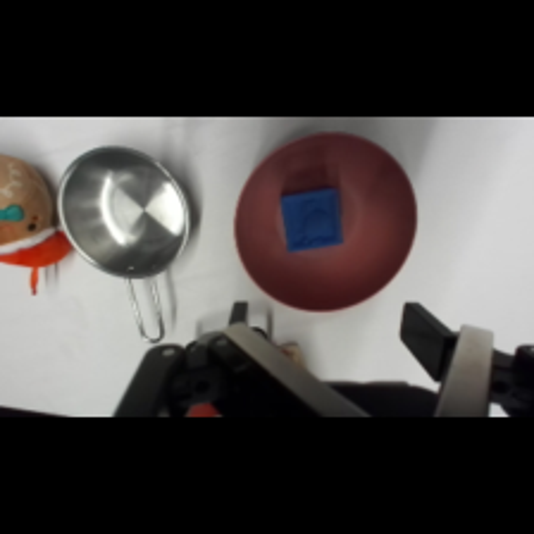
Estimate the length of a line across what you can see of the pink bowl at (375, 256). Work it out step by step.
Actual size ≈ 17.3 cm
Opposite edges: (260, 286), (390, 156)
Size in pixels = sqrt((390 - 260)^2 + (286 - 156)^2) = 184 px
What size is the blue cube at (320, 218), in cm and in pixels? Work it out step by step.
Actual size ≈ 5.6 cm
Opposite edges: (285, 224), (340, 215)
Size in pixels = sqrt((340 - 285)^2 + (224 - 215)^2) = 56 px
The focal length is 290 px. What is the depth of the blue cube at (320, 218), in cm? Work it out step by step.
Distance from the camera = focal length * actual size / size in pixels = 290 * 5.6 / 56 = 29.0 cm
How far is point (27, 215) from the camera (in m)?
0.285
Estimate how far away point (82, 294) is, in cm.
36.7
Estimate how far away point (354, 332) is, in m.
0.378
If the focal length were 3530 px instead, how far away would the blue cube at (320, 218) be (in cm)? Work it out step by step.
Distance from the camera = focal length * actual size / size in pixels = 3530 * 5.6 / 56 = 353.0 cm
